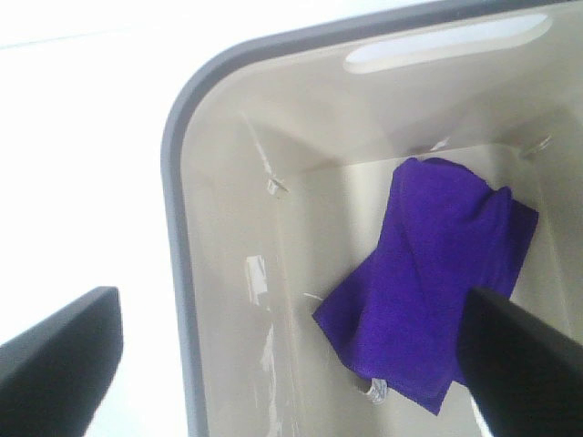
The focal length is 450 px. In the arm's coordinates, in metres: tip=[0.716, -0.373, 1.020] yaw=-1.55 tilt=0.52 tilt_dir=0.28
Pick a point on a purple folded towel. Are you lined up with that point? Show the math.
Purple folded towel: pixel (428, 274)
Spot straight below the gripper: (327, 284)
Error right in the picture: about 0.073 m
Error up in the picture: about 0.009 m
Picture right, in the arm's axes = (cos(yaw), sin(yaw)) = (cos(-1.55), sin(-1.55)) = (0.021, -1.000)
Picture up, in the arm's axes = (-sin(yaw), cos(yaw)) = (1.000, 0.021)
Move = error right * picture right + error up * picture up = 0.073 * (0.021, -1.000) + 0.009 * (1.000, 0.021) = (0.011, -0.073) m
Goal = tip + move = (0.716, -0.373) + (0.011, -0.073) = (0.727, -0.446) m
Length of the move = sqrt(0.011^2 + (-0.073)^2) = 0.074 m
Lined up (within 0.02 m)? 0.074 >= 0.02, so no
